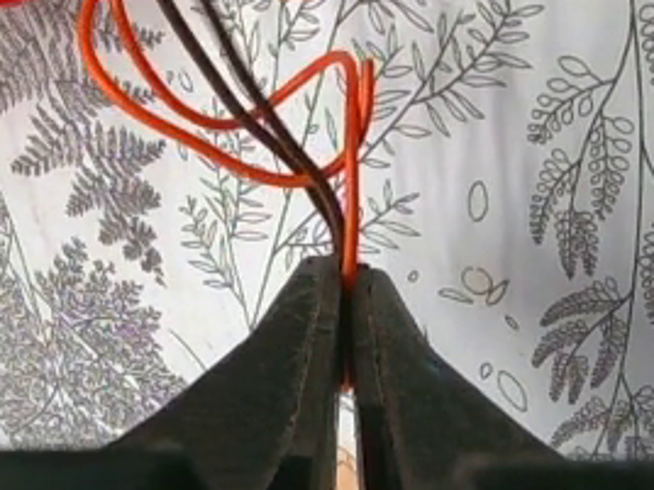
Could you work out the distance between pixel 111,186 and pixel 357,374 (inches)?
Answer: 5.7 in
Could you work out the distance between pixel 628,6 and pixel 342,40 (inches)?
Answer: 2.1 in
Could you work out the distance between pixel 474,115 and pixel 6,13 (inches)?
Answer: 4.8 in
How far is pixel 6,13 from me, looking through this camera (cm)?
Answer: 22.2 cm
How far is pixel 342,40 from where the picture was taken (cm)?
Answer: 16.8 cm
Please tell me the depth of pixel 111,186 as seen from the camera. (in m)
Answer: 0.228 m
